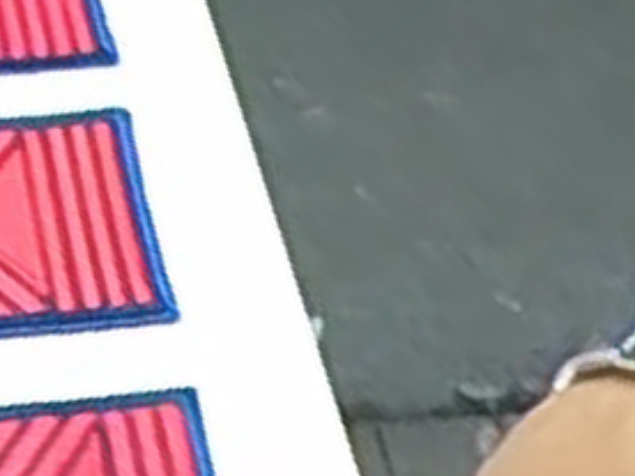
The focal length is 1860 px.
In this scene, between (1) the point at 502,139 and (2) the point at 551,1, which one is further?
(2) the point at 551,1

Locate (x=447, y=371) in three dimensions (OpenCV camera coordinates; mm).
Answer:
(94, 98, 1393)

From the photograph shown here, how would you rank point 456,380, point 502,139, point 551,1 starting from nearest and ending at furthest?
point 456,380 → point 502,139 → point 551,1

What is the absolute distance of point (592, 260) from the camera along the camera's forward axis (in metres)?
1.475

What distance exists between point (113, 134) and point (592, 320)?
1076 millimetres

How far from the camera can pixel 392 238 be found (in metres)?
1.499

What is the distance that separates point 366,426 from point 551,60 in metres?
0.520

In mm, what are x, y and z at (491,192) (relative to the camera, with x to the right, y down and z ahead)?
(139, -38, 1539)

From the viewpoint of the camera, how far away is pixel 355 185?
1.566 metres

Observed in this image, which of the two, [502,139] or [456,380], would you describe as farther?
[502,139]

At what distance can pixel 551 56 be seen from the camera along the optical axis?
5.690 ft

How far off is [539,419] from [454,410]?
3.694 ft

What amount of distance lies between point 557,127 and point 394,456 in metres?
0.428

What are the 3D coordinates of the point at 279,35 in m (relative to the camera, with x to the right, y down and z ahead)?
(-0.035, -0.186, 1.720)

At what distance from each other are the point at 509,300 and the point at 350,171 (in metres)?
0.202

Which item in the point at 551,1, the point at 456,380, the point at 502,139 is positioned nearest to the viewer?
the point at 456,380

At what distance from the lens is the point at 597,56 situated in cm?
173.9

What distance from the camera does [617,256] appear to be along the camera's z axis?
147.5 centimetres

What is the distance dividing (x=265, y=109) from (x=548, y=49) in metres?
0.281

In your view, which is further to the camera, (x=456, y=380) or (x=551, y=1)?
(x=551, y=1)

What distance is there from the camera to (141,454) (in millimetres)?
346

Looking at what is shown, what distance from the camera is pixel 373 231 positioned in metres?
1.513

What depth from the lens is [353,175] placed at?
1.575 meters
